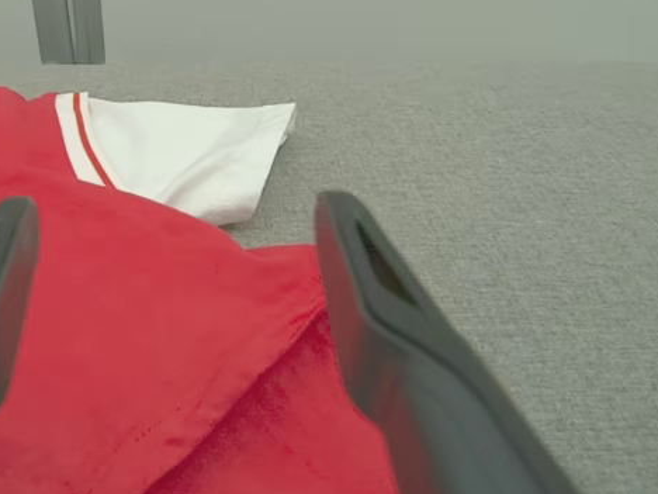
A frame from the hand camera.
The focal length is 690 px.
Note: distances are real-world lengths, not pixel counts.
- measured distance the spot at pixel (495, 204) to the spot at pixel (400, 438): 27 cm.
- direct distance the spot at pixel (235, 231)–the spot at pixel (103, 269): 7 cm.
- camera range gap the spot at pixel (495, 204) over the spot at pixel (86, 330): 12 cm.
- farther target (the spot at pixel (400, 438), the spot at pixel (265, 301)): The spot at pixel (265, 301).
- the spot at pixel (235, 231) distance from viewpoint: 30 cm.
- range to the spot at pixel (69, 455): 18 cm.
